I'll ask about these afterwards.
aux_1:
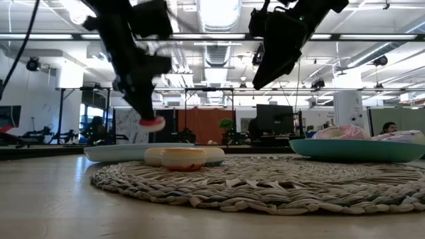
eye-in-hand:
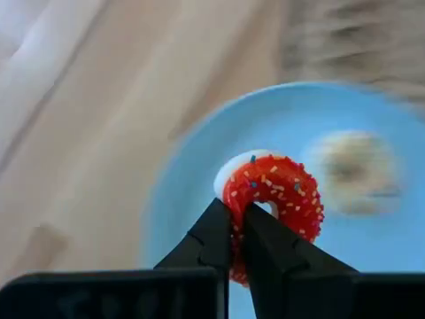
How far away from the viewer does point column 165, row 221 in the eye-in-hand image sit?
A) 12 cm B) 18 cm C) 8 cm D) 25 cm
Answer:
B)
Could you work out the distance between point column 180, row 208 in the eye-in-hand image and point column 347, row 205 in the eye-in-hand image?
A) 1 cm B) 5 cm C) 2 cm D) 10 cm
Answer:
D)
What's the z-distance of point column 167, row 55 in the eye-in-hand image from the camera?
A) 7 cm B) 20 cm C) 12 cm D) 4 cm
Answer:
B)
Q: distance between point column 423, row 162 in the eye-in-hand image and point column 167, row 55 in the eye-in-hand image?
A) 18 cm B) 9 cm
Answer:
A)
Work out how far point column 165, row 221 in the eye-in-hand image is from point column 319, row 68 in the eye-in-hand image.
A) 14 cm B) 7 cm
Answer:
A)
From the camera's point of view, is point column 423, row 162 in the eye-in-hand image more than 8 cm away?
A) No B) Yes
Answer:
B)
